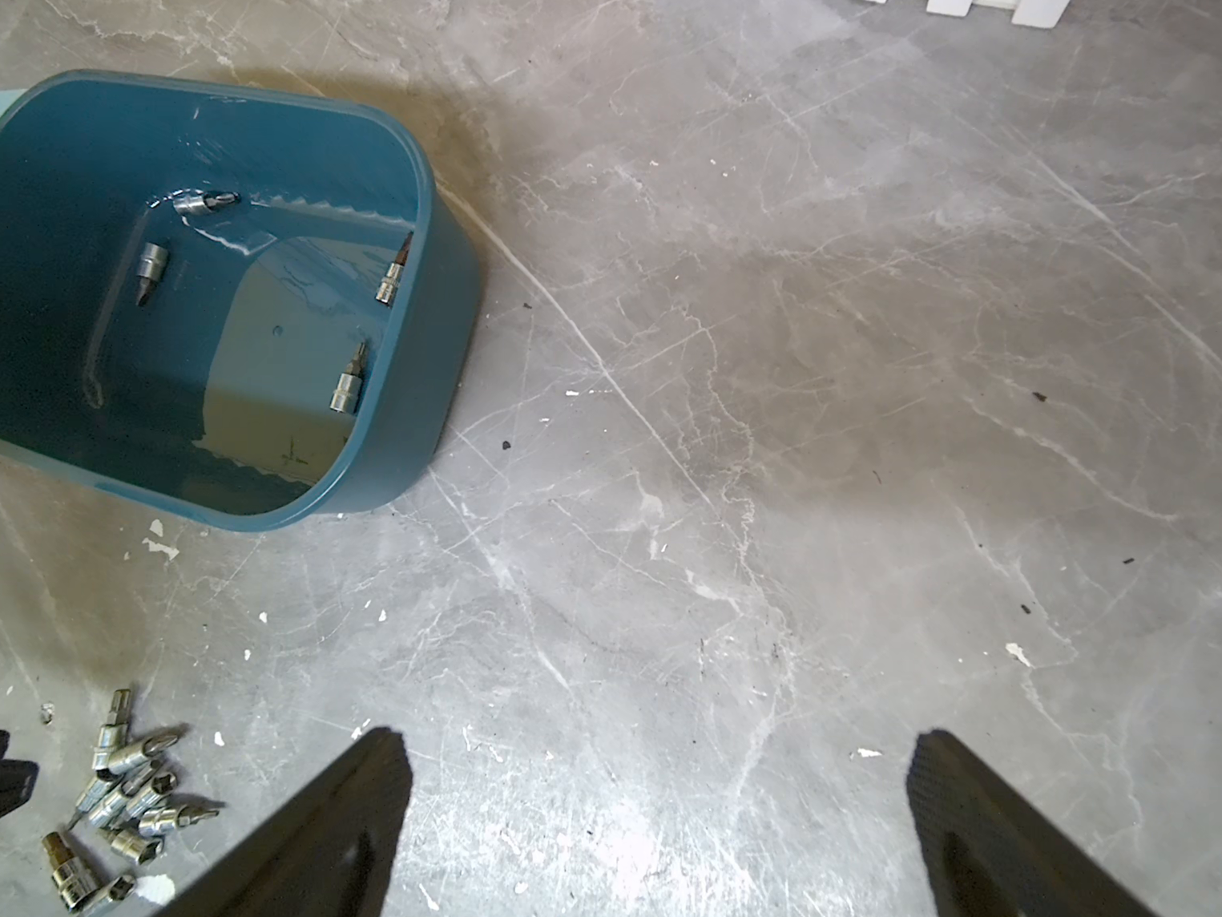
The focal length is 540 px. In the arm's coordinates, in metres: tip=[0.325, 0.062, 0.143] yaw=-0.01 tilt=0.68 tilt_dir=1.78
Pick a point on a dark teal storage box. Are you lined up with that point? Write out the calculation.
Dark teal storage box: pixel (164, 401)
Spot straight below the gripper: (704, 645)
Error right in the image ~ -0.292 m
Error up in the image ~ 0.111 m
Image right, in the arm's axes = (cos(yaw), sin(yaw)) = (cos(-0.01), sin(-0.01)) = (1.000, -0.010)
Image up, in the arm's axes = (-sin(yaw), cos(yaw)) = (0.010, 1.000)
Move = error right * image right + error up * image up = -0.292 * (1.000, -0.010) + 0.111 * (0.010, 1.000) = (-0.291, 0.114) m
Target = tip + move = (0.325, 0.062) + (-0.291, 0.114) = (0.034, 0.176) m
Length of the move = sqrt((-0.291)**2 + 0.114**2) = 0.313 m
Lined up (within 0.02 m)? 0.313 >= 0.02, so no
